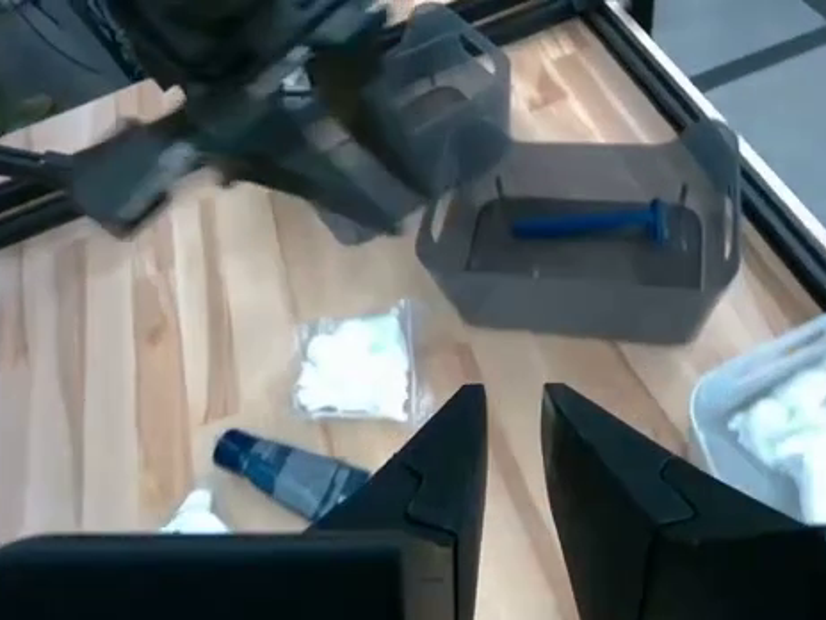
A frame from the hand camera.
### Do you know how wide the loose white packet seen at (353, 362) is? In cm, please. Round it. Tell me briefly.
My estimate is 8 centimeters.

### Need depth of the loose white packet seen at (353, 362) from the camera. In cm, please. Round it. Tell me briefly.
Estimated at 41 centimeters.

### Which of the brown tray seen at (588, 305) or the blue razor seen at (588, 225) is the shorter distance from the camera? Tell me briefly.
Going with the brown tray.

